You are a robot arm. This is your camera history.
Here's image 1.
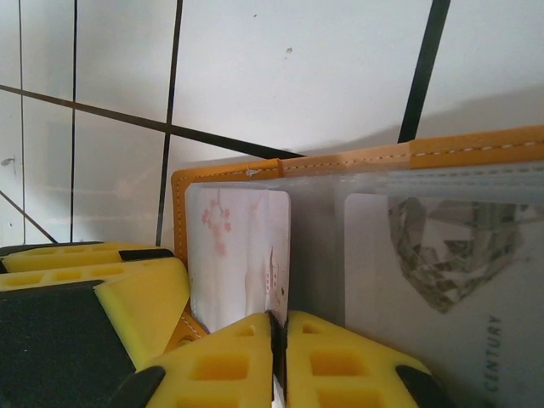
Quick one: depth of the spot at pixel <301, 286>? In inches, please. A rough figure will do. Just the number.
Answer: 4
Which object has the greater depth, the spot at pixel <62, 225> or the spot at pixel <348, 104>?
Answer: spot at pixel <62, 225>
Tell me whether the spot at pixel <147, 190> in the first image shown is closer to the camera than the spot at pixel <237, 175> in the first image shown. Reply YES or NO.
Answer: NO.
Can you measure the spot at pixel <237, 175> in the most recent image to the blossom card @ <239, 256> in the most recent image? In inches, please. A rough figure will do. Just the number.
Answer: 1
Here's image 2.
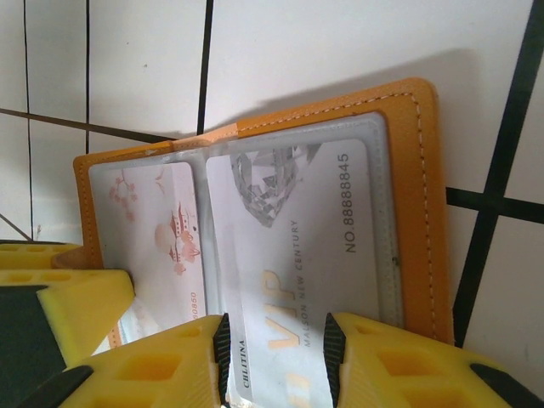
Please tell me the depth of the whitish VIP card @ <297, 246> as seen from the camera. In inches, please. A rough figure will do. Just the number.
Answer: 4
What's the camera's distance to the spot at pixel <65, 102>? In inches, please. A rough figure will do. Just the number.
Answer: 8
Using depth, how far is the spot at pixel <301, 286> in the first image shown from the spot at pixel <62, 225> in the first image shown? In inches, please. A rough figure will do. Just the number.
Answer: 8
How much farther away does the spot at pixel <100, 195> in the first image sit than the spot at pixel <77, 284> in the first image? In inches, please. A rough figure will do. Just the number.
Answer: 4
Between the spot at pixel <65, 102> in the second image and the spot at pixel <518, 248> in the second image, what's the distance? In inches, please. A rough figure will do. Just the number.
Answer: 9
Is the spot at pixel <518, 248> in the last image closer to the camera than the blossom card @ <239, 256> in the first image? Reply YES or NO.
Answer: YES.
